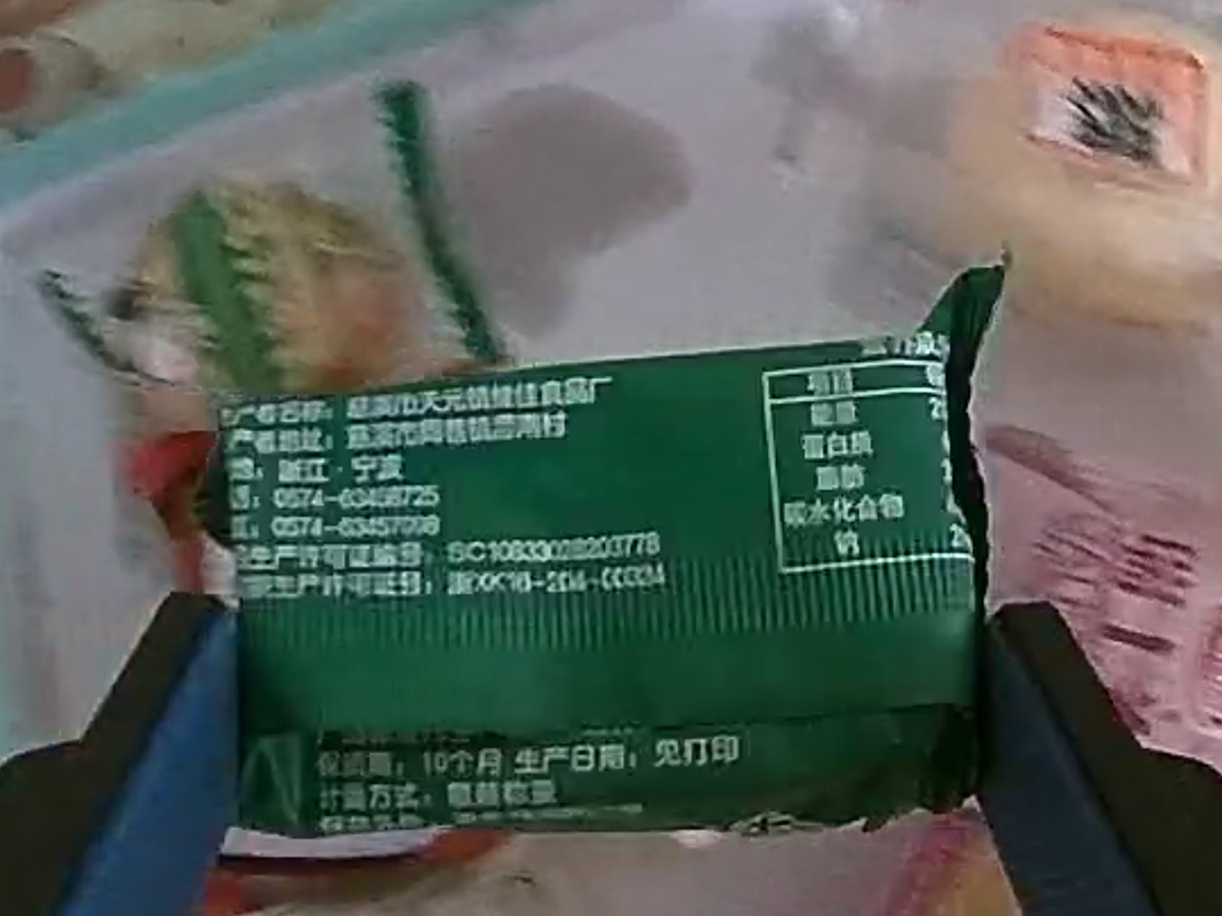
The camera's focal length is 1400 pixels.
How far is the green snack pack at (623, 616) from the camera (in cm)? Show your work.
Physical size: about 4.1 cm
Endpoints: (597, 361), (645, 830)
Apparent size = sqrt((645 - 597)^2 + (830 - 361)^2) = 471 px
Depth = focal length * physical size / apparent size = 1400 * 4.1 / 471 = 12.2 cm
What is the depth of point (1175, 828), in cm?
7.9
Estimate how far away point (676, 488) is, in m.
0.12
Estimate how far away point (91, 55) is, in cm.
29.9
